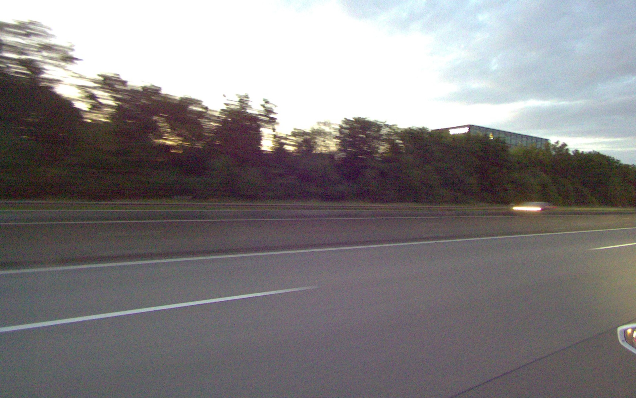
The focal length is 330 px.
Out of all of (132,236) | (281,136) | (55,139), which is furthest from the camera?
(281,136)

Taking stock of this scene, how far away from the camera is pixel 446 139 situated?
61.2 meters

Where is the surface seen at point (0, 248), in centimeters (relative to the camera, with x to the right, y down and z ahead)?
(-655, 93, 668)

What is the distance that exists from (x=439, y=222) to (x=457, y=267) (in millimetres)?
6392

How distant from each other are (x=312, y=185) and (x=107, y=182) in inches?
815

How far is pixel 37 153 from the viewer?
28844 millimetres

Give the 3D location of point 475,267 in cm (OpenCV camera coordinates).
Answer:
(361, 147, 761)

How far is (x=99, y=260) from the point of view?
7376 millimetres

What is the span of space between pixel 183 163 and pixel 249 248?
2993 centimetres

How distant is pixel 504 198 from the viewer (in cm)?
6060

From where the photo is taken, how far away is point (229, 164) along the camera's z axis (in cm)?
3479

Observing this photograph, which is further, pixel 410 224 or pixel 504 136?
pixel 504 136

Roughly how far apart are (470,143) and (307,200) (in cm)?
3518

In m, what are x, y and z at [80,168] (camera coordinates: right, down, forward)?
(-20.65, -2.70, 28.15)

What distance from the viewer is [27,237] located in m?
6.90

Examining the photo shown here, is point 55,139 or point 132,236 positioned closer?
point 132,236

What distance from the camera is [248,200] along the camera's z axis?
35.4 m

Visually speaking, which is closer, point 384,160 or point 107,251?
point 107,251

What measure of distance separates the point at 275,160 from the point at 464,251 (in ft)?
120

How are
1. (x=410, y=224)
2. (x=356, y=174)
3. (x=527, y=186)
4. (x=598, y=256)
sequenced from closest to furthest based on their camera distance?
1. (x=598, y=256)
2. (x=410, y=224)
3. (x=356, y=174)
4. (x=527, y=186)

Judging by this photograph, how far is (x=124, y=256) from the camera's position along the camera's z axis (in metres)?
7.64

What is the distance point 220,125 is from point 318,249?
3120 cm

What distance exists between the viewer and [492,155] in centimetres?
5925
